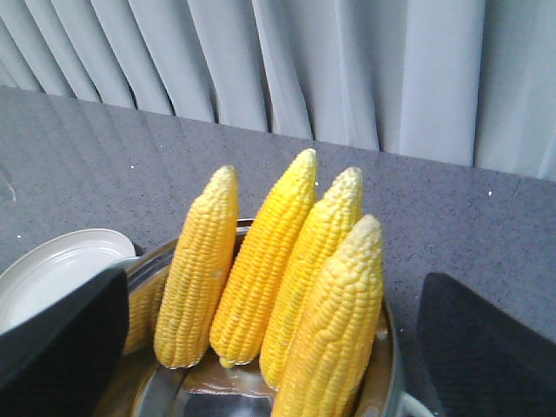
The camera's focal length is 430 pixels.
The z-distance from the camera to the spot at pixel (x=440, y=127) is 57.1 centimetres.
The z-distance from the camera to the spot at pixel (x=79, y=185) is 76.9 centimetres.
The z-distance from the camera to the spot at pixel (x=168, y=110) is 92.7 centimetres.
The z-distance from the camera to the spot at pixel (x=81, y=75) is 99.2 centimetres.
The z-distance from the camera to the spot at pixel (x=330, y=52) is 61.8 centimetres.
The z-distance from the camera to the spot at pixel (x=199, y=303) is 34.7 centimetres.
